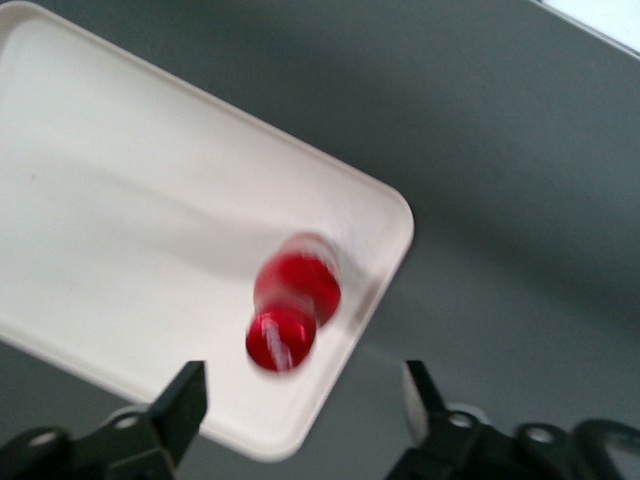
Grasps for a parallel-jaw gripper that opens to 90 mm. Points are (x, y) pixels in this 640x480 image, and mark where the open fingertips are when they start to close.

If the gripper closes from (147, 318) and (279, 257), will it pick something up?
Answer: No

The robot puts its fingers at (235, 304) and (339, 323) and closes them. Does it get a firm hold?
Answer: Yes

